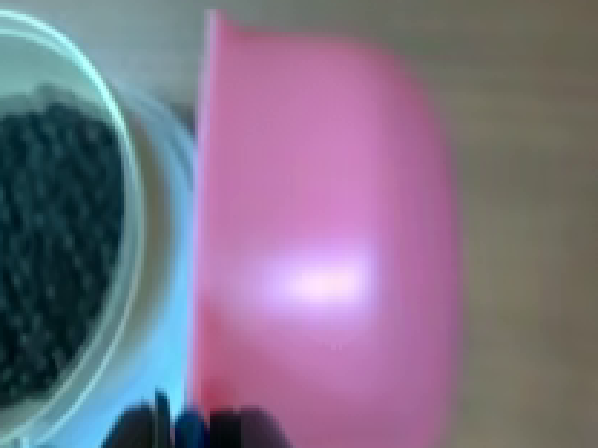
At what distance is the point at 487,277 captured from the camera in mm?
366

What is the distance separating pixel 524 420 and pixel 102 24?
0.860 ft

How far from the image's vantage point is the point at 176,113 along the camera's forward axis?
42.4 cm

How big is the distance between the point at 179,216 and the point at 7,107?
3.78 inches

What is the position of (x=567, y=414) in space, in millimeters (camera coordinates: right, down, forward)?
(93, 66, 349)

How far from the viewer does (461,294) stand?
1.208ft

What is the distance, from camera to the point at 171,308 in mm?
350

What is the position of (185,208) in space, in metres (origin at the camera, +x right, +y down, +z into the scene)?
(-0.045, -0.007, 0.369)

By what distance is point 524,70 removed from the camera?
372 millimetres

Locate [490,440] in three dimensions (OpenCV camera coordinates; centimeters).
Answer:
(6.8, 7.7, 35.7)

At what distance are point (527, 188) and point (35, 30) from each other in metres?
0.194

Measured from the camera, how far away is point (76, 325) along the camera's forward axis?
0.359 meters

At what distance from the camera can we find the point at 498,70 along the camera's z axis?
376 millimetres

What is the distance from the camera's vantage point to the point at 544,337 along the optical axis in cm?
35.6

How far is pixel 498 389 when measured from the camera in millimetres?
359
